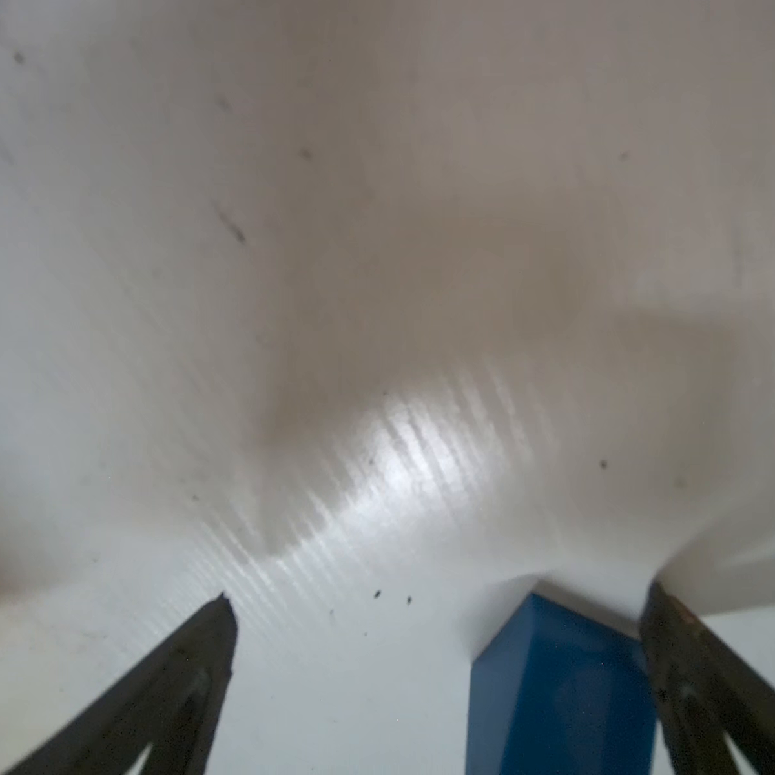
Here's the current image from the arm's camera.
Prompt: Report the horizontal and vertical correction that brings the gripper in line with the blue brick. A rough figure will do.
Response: Depth aside, aligning with the blue brick needs a move of 0.03 m to the right and 0.00 m down.

